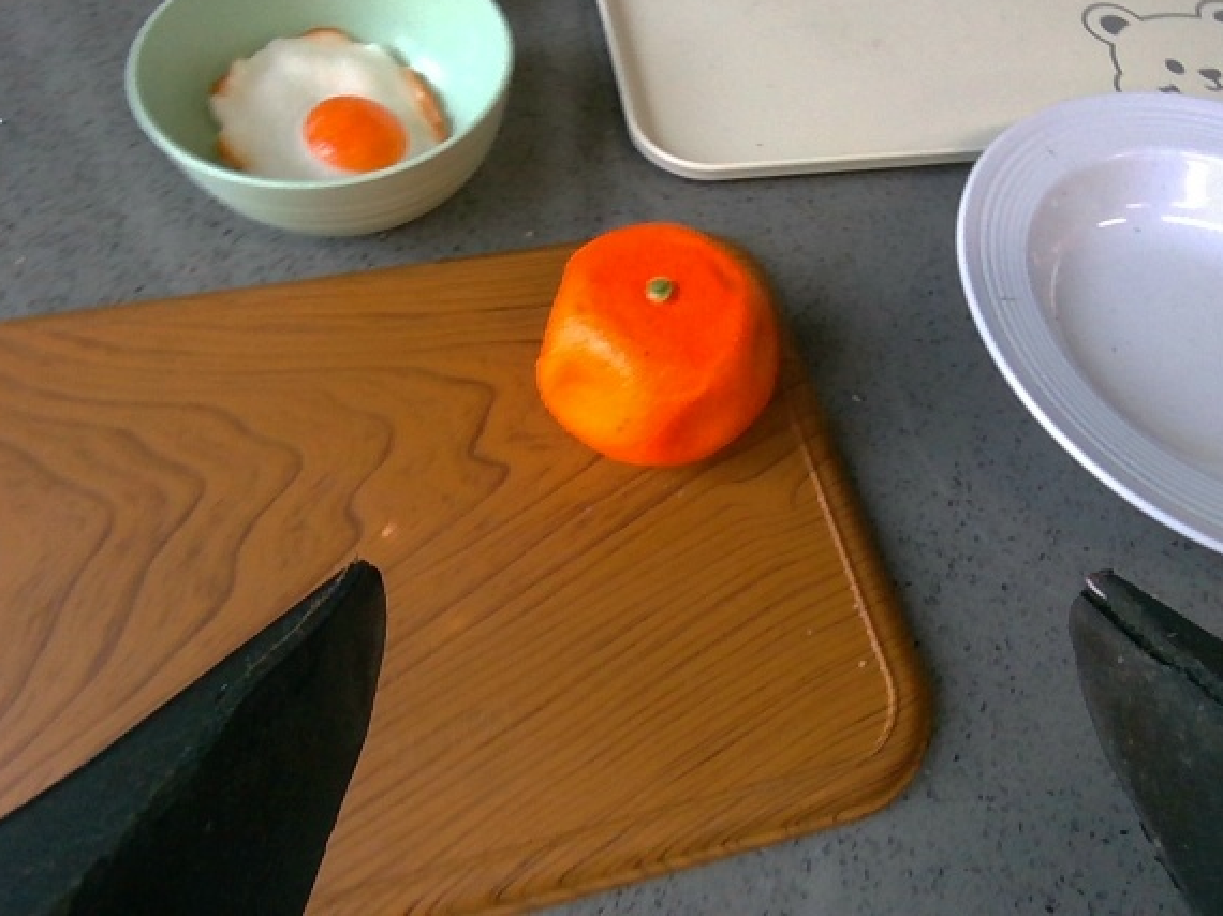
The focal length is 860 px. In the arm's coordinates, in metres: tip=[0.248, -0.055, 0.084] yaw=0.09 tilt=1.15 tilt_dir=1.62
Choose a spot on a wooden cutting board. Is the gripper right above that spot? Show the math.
Wooden cutting board: pixel (284, 573)
Where the gripper would land: (615, 825)
Gap right in the picture ≈ -0.098 m
Gap up in the picture ≈ 0.063 m
Picture right, in the arm's axes = (cos(yaw), sin(yaw)) = (cos(0.09), sin(0.09)) = (0.996, 0.090)
Picture up, in the arm's axes = (-sin(yaw), cos(yaw)) = (-0.090, 0.996)
Move = gap right × picture right + gap up × picture up = -0.098 × (0.996, 0.090) + 0.063 × (-0.090, 0.996) = (-0.103, 0.054) m
Goal = tip + move = (0.248, -0.055) + (-0.103, 0.054) = (0.145, -0.001) m
Length of the move = √((-0.103)² + 0.054²) = 0.116 m
Lined up (within 0.02 m)? 0.116 ≥ 0.02, so no
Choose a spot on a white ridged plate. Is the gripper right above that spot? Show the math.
White ridged plate: pixel (1183, 316)
Where the gripper would land: (615, 825)
Gap right in the picture ≈ 0.213 m
Gap up in the picture ≈ 0.183 m
Picture right, in the arm's axes = (cos(yaw), sin(yaw)) = (cos(0.09), sin(0.09)) = (0.996, 0.090)
Picture up, in the arm's axes = (-sin(yaw), cos(yaw)) = (-0.090, 0.996)
Move = gap right × picture right + gap up × picture up = 0.213 × (0.996, 0.090) + 0.183 × (-0.090, 0.996) = (0.196, 0.201) m
Goal = tip + move = (0.248, -0.055) + (0.196, 0.201) = (0.444, 0.146) m
Length of the move = √(0.196² + 0.201²) = 0.281 m
Lined up (within 0.02 m)? 0.281 ≥ 0.02, so no
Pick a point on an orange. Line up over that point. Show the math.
Orange: pixel (661, 346)
Where the gripper would land: (615, 825)
Gap right in the picture ≈ 0.004 m
Gap up in the picture ≈ 0.108 m
Picture right, in the arm's axes = (cos(yaw), sin(yaw)) = (cos(0.09), sin(0.09)) = (0.996, 0.090)
Picture up, in the arm's axes = (-sin(yaw), cos(yaw)) = (-0.090, 0.996)
Move = gap right × picture right + gap up × picture up = 0.004 × (0.996, 0.090) + 0.108 × (-0.090, 0.996) = (-0.006, 0.108) m
Goal = tip + move = (0.248, -0.055) + (-0.006, 0.108) = (0.242, 0.053) m
Length of the move = √((-0.006)² + 0.108²) = 0.108 m
Already lined up (within 0.02 m)? 0.108 ≥ 0.02, so no
